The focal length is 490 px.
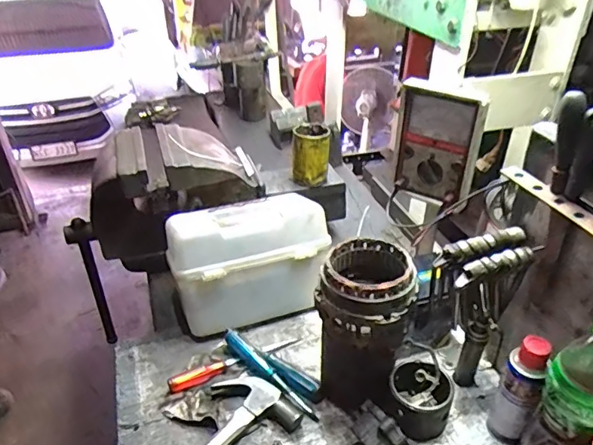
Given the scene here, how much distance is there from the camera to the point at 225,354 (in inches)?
32.01

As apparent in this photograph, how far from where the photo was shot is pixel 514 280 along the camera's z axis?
657 mm

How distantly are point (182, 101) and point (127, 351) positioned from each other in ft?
3.95

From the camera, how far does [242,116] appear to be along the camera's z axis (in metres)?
1.77

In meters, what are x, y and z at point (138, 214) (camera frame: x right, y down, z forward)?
(-0.297, -0.015, 0.930)

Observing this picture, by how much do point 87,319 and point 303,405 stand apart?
1.54 meters

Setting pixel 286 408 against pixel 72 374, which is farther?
pixel 72 374

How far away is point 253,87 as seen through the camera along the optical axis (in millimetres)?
1628

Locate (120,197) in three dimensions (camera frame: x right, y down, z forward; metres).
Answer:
(-0.314, -0.045, 0.881)

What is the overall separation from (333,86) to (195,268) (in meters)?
1.17

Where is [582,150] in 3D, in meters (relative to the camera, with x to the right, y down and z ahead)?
(0.305, -0.077, 0.527)

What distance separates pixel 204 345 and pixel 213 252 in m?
0.17

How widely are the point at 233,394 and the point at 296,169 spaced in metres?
0.49

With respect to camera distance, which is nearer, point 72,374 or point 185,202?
point 185,202

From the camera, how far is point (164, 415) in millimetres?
732

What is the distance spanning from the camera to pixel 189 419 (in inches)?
28.27

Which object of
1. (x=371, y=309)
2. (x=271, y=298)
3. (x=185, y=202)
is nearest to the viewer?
(x=371, y=309)

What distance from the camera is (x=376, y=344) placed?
0.65 meters

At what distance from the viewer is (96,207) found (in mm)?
909

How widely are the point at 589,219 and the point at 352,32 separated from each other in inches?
53.38

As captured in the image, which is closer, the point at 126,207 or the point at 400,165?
the point at 400,165

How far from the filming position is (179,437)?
700 mm

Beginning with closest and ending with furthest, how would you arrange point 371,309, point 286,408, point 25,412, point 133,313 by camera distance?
point 371,309, point 286,408, point 25,412, point 133,313
